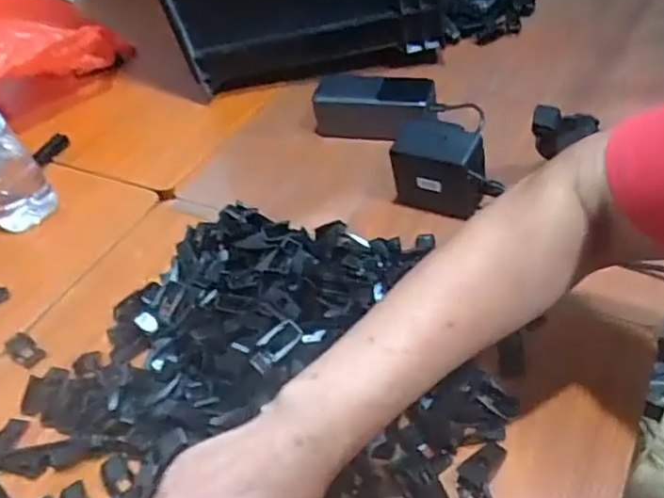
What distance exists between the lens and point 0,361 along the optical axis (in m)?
0.581

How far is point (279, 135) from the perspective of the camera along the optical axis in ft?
2.487

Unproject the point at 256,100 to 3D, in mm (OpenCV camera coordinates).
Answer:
(-90, -184, 805)

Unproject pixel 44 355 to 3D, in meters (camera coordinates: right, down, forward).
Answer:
(-0.239, 0.089, 0.578)

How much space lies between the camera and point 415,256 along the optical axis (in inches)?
21.66

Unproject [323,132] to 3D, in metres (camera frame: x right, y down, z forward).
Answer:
(-0.008, -0.132, 0.726)

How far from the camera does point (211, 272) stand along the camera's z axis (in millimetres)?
565

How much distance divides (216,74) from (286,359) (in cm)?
47.1

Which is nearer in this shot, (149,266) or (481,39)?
(149,266)

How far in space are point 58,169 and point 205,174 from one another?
170mm

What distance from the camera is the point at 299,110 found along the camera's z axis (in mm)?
746

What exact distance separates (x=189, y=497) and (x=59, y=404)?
0.224 m

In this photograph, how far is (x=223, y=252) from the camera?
55.8 cm

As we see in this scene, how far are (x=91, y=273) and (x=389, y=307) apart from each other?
374 millimetres

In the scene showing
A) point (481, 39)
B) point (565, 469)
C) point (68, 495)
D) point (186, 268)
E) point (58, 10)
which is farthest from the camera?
point (58, 10)

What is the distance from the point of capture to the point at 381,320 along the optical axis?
372 millimetres

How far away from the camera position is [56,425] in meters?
0.524

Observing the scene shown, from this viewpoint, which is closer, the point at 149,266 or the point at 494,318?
the point at 494,318

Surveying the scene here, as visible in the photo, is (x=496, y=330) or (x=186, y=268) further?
(x=186, y=268)

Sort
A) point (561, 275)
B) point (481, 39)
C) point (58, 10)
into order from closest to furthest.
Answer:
point (561, 275) < point (481, 39) < point (58, 10)

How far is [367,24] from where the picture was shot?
777mm

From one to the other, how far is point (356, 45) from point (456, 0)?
19.2 centimetres

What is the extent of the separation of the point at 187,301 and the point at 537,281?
0.319m
